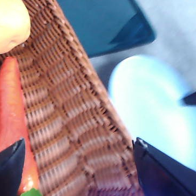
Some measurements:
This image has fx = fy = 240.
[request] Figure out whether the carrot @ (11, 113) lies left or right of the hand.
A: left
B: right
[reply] A
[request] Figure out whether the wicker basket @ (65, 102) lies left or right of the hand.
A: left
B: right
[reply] A
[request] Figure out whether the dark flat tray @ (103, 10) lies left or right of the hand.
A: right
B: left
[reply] A
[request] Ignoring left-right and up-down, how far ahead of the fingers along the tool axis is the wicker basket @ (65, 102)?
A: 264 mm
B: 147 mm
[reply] B
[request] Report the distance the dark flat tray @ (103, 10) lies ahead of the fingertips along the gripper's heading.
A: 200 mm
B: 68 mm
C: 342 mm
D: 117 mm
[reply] C
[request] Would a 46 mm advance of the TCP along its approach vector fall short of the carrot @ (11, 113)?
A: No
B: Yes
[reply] B
